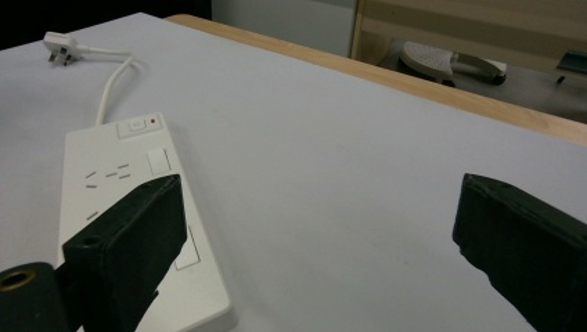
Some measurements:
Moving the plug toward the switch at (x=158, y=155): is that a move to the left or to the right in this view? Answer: right
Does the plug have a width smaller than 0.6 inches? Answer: No.
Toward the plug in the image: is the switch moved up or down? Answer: up
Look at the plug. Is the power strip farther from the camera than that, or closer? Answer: closer
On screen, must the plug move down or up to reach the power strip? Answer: down
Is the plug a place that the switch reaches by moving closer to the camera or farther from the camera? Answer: farther
